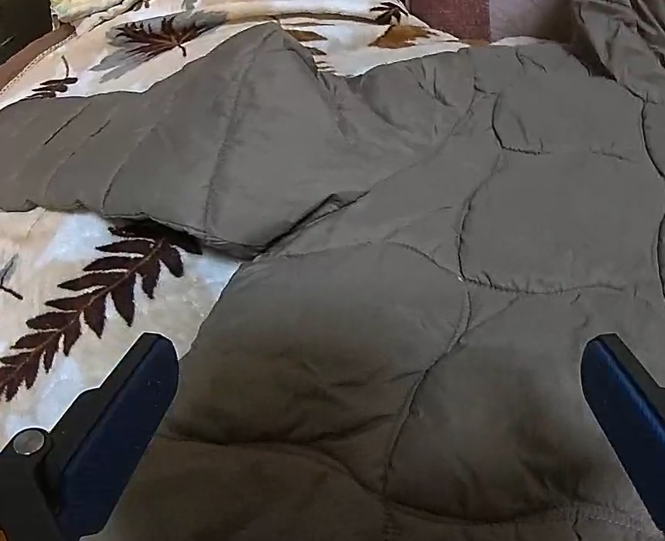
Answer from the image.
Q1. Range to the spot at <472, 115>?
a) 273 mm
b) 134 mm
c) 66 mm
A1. a

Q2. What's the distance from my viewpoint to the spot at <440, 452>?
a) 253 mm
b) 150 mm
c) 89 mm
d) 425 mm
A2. b

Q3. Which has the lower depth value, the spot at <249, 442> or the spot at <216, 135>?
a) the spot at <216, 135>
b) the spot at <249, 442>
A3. b

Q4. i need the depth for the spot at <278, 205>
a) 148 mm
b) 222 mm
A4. b

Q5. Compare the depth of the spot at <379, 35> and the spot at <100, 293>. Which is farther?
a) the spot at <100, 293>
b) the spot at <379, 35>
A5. b

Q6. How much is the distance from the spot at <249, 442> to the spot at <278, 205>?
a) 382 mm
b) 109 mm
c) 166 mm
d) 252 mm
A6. b

